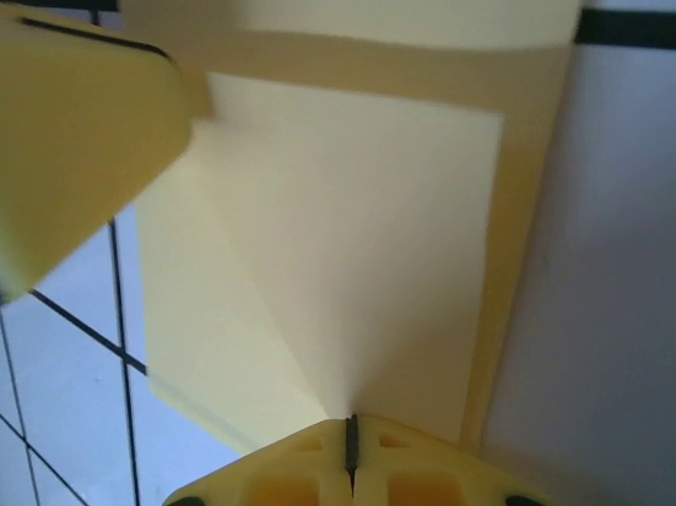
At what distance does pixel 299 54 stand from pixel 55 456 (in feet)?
0.737

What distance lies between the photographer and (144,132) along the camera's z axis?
0.248 feet

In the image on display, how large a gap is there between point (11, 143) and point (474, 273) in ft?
0.216

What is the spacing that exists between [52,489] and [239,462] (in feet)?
0.741

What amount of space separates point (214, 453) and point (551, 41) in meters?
0.129

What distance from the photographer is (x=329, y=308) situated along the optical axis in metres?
0.096

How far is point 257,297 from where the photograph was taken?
4.26 inches

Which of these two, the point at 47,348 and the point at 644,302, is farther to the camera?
the point at 47,348

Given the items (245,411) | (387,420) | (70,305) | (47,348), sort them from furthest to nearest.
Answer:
(47,348) > (70,305) > (245,411) > (387,420)

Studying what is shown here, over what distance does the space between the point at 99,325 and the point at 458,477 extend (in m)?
0.132

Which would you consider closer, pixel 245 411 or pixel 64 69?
pixel 64 69

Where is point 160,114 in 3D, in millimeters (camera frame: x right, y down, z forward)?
(-28, -22, 78)

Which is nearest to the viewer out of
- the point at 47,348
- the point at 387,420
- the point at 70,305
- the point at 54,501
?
the point at 387,420

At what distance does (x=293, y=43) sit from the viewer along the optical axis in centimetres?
8.6

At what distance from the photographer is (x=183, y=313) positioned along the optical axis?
5.01 inches

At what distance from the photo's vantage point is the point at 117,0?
11.2cm

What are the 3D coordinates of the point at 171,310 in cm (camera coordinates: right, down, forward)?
(-4.5, 1.6, 13.1)

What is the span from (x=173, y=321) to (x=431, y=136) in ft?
0.294

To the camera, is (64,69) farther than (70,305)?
No

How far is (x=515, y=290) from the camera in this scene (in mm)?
73

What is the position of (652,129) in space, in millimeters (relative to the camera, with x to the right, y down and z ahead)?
(38, -15, 58)

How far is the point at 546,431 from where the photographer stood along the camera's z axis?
0.247ft

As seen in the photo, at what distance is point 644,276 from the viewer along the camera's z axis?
0.204 feet
